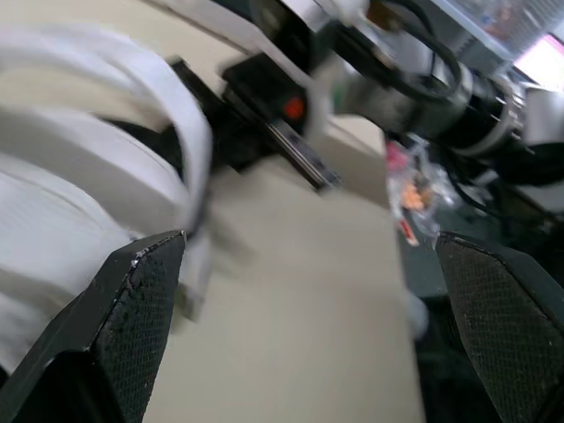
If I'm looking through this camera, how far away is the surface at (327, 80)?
~19.7 centimeters.

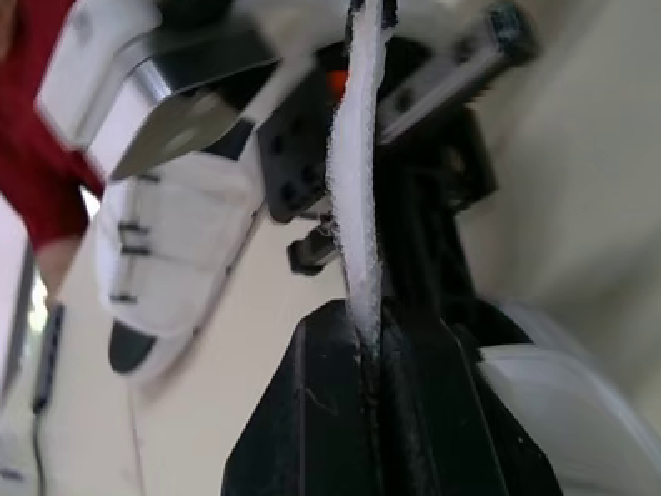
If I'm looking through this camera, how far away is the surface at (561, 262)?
~18.2 centimeters.

